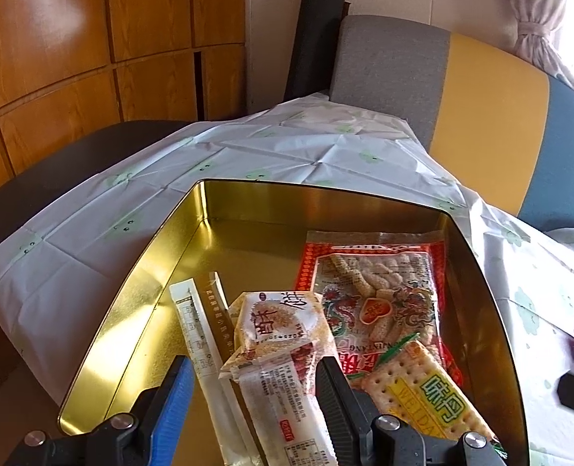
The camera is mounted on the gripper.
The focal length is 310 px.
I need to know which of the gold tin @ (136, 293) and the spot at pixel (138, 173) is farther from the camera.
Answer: That would be the spot at pixel (138, 173).
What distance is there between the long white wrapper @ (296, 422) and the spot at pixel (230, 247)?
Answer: The distance is about 19.8cm.
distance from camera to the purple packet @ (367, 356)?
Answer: I can't find the purple packet in this picture.
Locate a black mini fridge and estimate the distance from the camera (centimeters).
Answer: I can't tell, because I don't see any black mini fridge.
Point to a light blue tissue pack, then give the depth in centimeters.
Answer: I can't spot any light blue tissue pack.
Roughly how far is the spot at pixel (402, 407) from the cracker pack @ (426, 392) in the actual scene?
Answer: About 1.7cm.
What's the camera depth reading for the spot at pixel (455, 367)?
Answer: Somewhere near 17.8cm.
